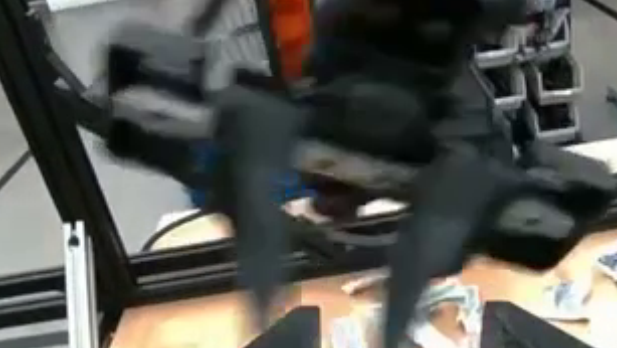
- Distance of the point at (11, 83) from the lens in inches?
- about 21.8 in
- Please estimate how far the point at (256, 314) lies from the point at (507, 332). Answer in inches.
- about 4.1 in
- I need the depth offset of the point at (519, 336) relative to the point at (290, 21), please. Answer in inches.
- about -98.6 in
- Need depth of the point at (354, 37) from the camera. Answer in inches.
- about 8.6 in
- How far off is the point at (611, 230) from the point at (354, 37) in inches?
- about 19.5 in
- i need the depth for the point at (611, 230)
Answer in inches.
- about 24.3 in
